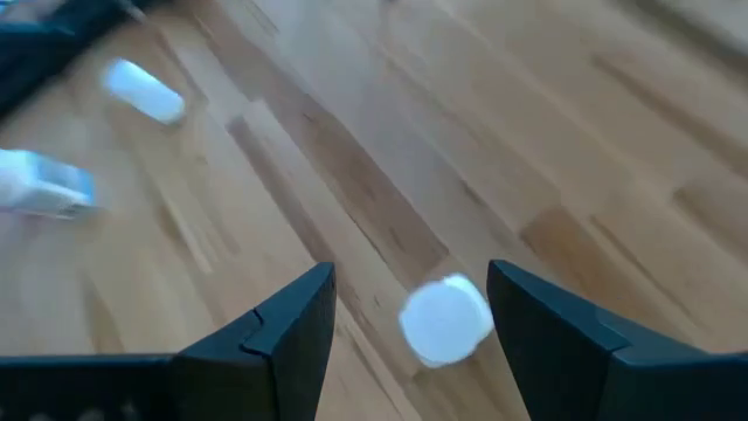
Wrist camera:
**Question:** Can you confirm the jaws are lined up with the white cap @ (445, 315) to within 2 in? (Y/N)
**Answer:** N

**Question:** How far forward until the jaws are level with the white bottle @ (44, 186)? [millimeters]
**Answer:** about 220 mm

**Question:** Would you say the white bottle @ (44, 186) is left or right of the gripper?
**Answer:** left

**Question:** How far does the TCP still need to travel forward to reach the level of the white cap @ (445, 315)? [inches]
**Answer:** about 2.6 in

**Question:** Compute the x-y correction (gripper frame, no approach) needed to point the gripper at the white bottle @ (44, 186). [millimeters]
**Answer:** 308 mm to the left; 40 mm down

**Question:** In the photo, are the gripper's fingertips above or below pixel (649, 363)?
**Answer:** above

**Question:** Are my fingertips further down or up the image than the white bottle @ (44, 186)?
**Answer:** down

